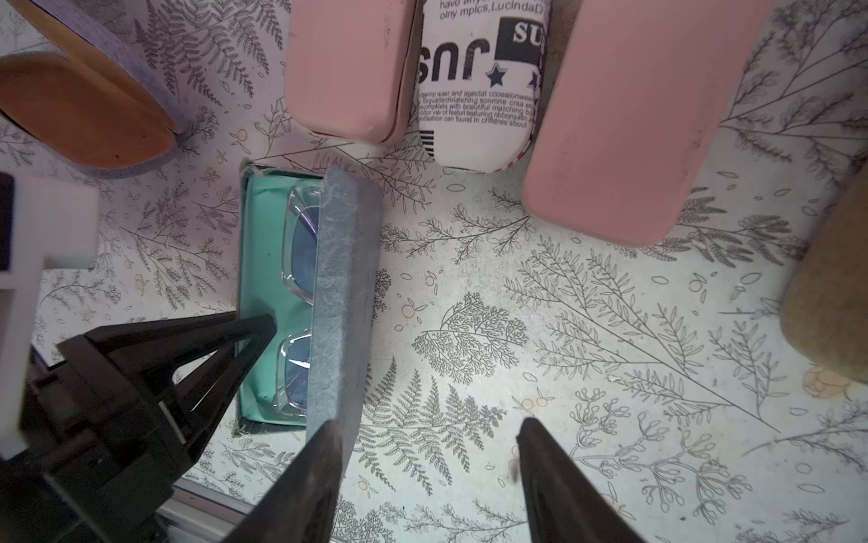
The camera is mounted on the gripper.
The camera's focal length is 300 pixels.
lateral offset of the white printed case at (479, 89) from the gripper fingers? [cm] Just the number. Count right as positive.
2.4
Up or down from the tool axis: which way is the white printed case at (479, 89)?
up
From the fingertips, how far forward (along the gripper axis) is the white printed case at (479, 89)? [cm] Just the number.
10.9
